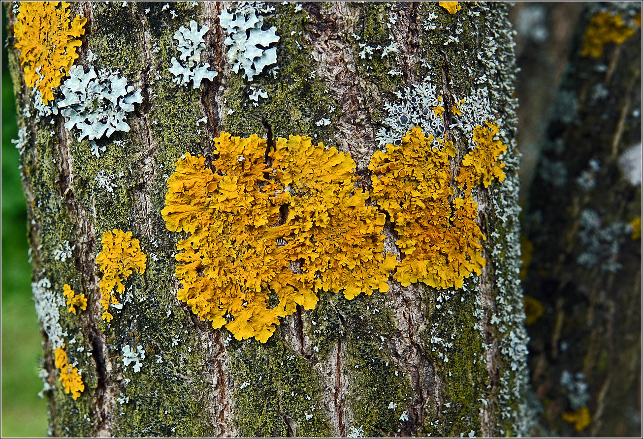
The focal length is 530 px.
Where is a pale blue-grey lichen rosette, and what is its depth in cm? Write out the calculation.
Pixel: (97, 103)
Endpoints: (62, 92), (133, 110)
Size in the image = sqrt((133 - 62)**2 + (110 - 92)**2) = 73 px
Actual size ~ 2.7 cm
Distance = focal length * actual size / size in the image = 530 * 2.7 / 73 = 19.6 cm
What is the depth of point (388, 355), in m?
0.199
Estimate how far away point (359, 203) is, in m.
0.190
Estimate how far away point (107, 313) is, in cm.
20.5
